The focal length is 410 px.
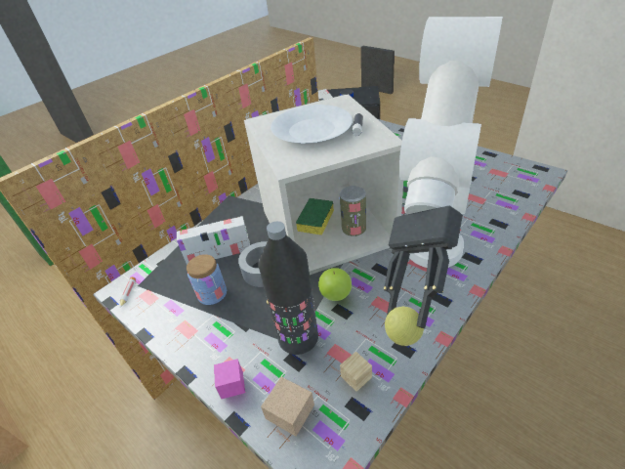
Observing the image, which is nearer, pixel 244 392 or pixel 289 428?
pixel 289 428

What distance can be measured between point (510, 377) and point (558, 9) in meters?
1.60

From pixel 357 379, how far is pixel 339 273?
243 mm

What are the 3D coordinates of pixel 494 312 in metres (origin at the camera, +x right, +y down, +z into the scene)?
(0.823, 0.351, 1.851)

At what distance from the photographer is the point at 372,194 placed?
1.10 metres

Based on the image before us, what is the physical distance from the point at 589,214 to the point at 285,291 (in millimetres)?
2162

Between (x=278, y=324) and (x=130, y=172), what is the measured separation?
2.437 ft

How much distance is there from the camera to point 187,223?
1468mm

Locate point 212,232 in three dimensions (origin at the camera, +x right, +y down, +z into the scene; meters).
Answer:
(-0.252, -0.006, 1.029)

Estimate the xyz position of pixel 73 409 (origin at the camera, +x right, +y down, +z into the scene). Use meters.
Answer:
(-0.987, 0.725, 1.693)

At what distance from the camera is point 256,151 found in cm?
99.1

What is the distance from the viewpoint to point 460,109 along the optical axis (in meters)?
0.66

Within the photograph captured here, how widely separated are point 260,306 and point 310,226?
0.26 meters

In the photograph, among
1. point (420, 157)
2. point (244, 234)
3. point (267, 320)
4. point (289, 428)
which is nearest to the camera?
point (420, 157)

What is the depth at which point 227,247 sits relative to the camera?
42.20 inches

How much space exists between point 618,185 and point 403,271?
6.472 feet

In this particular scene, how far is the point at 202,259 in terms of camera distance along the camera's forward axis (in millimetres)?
934

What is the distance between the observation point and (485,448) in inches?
56.39

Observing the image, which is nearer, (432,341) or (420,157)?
(420,157)

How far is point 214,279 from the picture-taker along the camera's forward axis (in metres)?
0.93

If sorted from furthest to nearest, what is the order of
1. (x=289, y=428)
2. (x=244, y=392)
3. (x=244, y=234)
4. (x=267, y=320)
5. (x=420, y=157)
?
(x=244, y=234) → (x=267, y=320) → (x=244, y=392) → (x=289, y=428) → (x=420, y=157)

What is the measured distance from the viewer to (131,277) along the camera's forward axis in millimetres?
1046

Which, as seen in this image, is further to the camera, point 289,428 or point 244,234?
point 244,234
